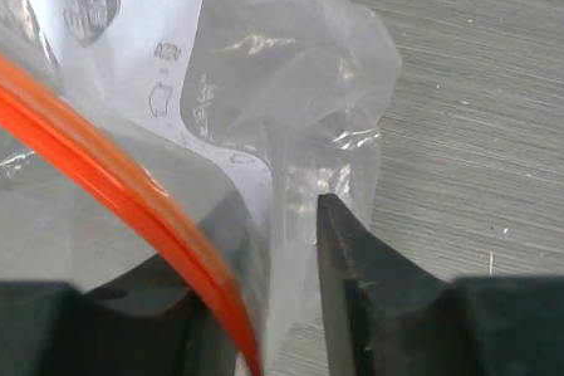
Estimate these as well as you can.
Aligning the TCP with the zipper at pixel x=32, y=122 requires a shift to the left.
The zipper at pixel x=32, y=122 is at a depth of 77 millimetres.
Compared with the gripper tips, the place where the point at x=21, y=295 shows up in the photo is lower.
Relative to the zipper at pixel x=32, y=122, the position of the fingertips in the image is lower.
